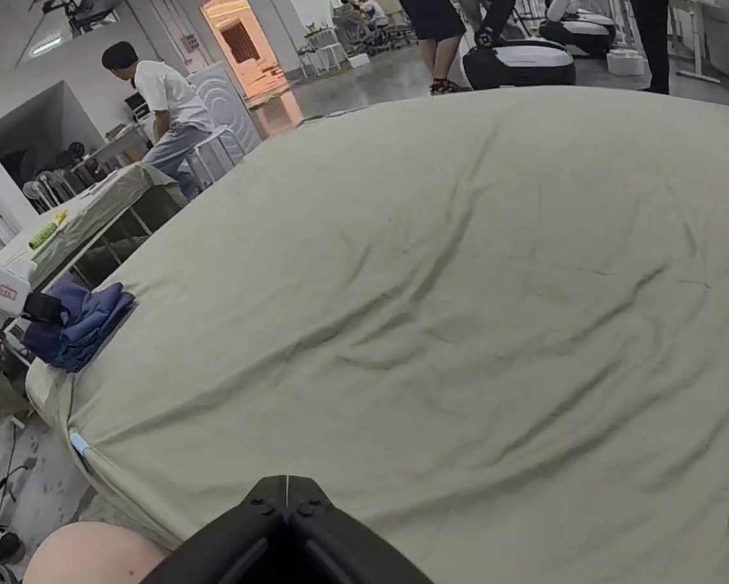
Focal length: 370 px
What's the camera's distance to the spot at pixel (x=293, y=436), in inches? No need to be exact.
12
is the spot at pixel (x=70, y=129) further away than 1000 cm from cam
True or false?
false
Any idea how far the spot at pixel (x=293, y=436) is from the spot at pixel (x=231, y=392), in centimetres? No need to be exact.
10
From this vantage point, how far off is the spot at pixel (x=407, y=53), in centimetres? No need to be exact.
520
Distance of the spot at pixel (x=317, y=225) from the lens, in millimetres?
579
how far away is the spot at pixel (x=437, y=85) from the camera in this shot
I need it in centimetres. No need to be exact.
249
